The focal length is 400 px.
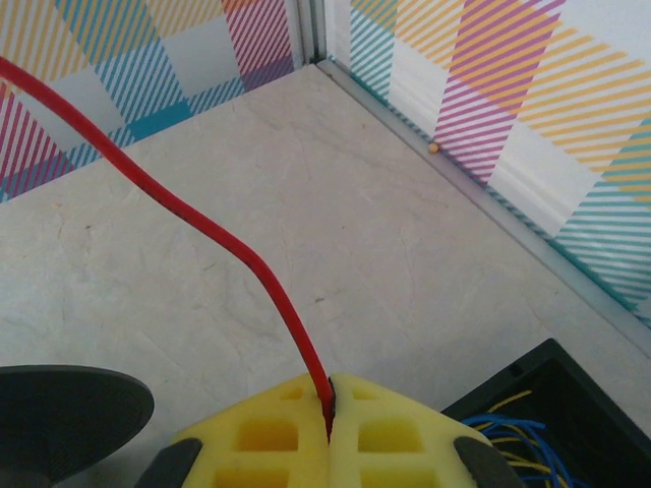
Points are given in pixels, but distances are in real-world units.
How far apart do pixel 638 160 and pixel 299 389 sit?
1.060 feet

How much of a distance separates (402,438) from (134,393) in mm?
186

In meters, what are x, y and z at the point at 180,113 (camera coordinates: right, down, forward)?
(-0.201, -0.190, 0.572)

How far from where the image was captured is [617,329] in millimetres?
332

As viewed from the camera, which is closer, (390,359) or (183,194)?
(390,359)

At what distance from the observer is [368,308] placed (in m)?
0.354

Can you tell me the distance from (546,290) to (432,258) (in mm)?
101

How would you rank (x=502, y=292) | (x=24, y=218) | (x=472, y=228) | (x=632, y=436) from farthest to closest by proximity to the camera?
(x=24, y=218) → (x=472, y=228) → (x=502, y=292) → (x=632, y=436)

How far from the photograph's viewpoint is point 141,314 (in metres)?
0.367

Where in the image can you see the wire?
(204, 218)

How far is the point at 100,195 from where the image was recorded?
1.485 ft

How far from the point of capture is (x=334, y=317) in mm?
352

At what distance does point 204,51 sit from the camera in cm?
52.8

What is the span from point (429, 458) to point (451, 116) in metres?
0.428

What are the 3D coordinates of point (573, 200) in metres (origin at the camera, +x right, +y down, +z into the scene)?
(0.223, -0.039, 0.350)

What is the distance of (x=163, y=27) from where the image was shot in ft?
1.576

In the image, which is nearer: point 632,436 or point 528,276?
point 632,436

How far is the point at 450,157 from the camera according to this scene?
0.464 metres
